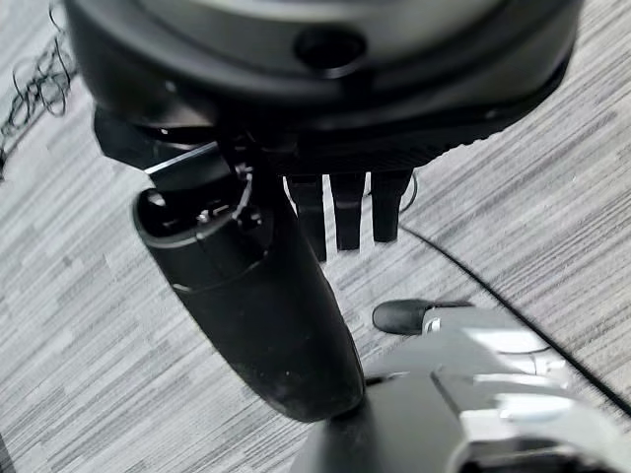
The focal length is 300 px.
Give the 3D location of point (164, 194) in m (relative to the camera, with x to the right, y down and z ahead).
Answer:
(-0.033, -0.011, 0.066)

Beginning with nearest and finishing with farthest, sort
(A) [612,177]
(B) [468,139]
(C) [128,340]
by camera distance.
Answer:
1. (B) [468,139]
2. (A) [612,177]
3. (C) [128,340]

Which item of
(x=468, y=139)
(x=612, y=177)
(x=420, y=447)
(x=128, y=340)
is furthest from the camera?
(x=128, y=340)

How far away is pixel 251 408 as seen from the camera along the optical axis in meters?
0.688

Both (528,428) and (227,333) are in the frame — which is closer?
(227,333)

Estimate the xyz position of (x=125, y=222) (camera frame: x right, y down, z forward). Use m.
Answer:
(-0.544, -0.066, 0.858)

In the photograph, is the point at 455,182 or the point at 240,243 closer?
the point at 240,243

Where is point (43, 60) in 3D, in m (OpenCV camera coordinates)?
(-0.968, -0.662, 1.043)

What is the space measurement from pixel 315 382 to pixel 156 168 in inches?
2.93

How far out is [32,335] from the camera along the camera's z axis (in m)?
0.964

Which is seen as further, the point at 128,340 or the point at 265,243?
the point at 128,340

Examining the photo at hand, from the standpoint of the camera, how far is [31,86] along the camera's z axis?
1057 mm

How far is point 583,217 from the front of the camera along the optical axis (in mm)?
563

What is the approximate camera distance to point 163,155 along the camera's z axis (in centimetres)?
6.2

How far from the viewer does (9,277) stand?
40.89 inches

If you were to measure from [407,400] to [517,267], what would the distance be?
1.911ft

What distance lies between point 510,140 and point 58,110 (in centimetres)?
135.3

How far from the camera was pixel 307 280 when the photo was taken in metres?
0.082

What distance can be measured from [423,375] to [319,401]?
3.25 inches

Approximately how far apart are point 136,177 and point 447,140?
97.5cm

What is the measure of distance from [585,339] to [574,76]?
521 mm

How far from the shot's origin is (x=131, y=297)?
2.704 feet

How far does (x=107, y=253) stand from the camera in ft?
2.864
